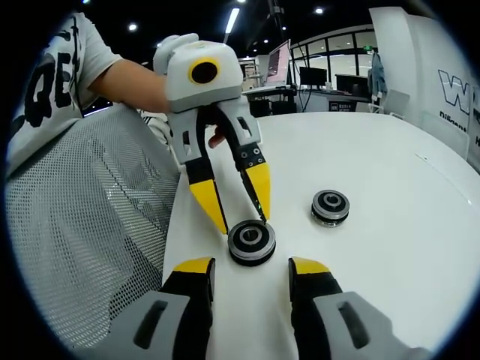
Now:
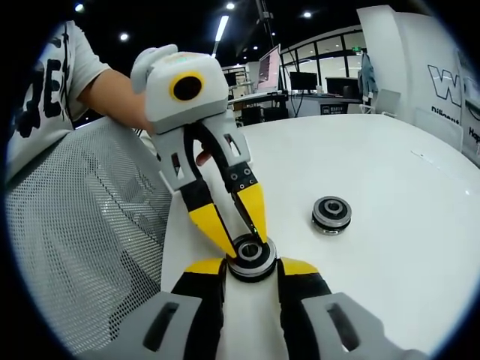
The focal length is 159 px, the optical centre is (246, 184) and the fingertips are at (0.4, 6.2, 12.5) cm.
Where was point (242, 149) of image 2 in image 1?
[253, 131]
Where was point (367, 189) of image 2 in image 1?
[368, 186]
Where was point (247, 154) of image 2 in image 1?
[258, 136]
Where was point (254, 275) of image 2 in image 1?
[253, 258]
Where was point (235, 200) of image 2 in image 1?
[243, 177]
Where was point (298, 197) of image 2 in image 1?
[299, 188]
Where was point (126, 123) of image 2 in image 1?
[140, 106]
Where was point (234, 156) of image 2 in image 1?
[245, 137]
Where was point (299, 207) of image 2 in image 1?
[300, 198]
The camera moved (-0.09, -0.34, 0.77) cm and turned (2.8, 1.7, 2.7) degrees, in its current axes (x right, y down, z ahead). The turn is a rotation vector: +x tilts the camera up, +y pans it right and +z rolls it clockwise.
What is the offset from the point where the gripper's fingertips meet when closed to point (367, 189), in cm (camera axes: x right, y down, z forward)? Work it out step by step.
In image 1: (368, 186)
Lens distortion: too large to triangulate
Estimated depth ≈ 17.9 cm
Right of the camera ≈ 17.4 cm
Down from the camera ≈ 0.7 cm
Offset = (right, down, depth) - fingertips = (17.4, 0.7, 17.9) - (0.4, 6.2, 12.5) = (17.0, -5.5, 5.4) cm
Is that point where the fingertips would close? no
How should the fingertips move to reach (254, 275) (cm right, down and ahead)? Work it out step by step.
In image 1: (253, 258)
Lens distortion: too large to triangulate
Estimated depth ≈ 10.6 cm
Right of the camera ≈ 0.6 cm
Down from the camera ≈ 6.8 cm
Offset = (right, down, depth) - fingertips = (0.6, 6.8, 10.6) - (0.4, 6.2, 12.5) = (0.2, 0.6, -1.9) cm
Is that point where the fingertips would close? yes
